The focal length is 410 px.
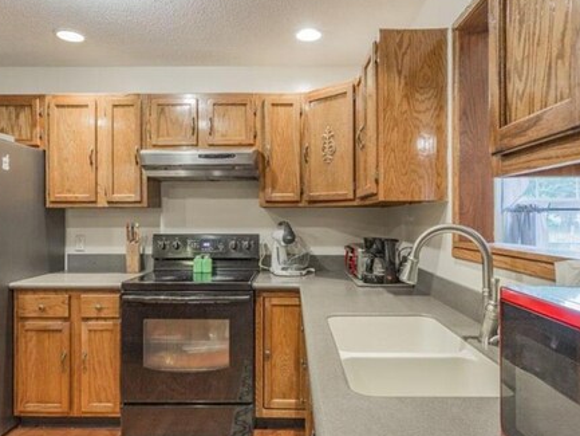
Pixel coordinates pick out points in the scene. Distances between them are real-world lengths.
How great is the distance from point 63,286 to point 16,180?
0.72 metres

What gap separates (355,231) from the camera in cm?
314

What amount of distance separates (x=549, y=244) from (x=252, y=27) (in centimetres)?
194

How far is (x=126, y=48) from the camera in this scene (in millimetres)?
2748

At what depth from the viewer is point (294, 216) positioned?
312 cm

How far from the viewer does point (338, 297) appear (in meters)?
2.04

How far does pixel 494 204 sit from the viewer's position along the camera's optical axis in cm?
182

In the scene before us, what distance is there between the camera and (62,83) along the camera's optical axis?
305cm

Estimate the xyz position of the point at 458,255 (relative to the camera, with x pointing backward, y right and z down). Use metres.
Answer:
(-1.78, 0.72, 0.16)

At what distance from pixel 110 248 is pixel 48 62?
1417mm

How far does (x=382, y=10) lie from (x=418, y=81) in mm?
624

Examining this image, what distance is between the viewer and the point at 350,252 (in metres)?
2.83

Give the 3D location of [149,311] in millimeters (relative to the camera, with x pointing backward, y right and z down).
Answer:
(-2338, -808, 538)

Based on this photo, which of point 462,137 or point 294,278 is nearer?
point 462,137

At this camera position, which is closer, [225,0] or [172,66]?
[225,0]

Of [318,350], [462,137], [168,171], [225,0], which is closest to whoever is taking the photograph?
[318,350]

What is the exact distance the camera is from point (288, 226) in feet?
9.18

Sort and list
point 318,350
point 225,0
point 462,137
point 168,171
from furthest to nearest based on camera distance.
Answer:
point 168,171
point 225,0
point 462,137
point 318,350

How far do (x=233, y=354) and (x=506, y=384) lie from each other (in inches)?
73.9

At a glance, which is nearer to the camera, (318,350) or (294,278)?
(318,350)

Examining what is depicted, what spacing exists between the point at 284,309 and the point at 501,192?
130cm

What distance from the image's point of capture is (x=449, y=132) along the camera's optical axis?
6.25ft

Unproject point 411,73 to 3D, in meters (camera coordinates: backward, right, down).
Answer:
(-1.93, 0.56, -0.67)
